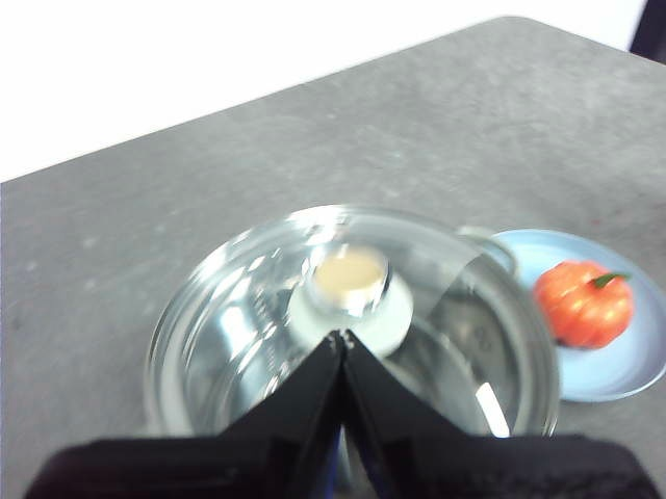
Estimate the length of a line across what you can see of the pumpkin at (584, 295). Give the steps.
Real size ≈ 7.9 cm
Opposite edges: (567, 261), (608, 343)
Size in pixels = √((608 - 567)² + (343 - 261)²) = 92 px
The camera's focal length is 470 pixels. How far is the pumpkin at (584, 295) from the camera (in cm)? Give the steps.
Distance = focal length × real size / size in pixels = 470 × 7.9 / 92 = 40.4 cm
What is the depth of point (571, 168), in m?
0.642
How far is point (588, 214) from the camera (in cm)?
57.5
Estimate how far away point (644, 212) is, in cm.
57.3
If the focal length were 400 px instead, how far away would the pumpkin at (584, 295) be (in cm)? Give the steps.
Distance = focal length × real size / size in pixels = 400 × 7.9 / 92 = 34.3 cm
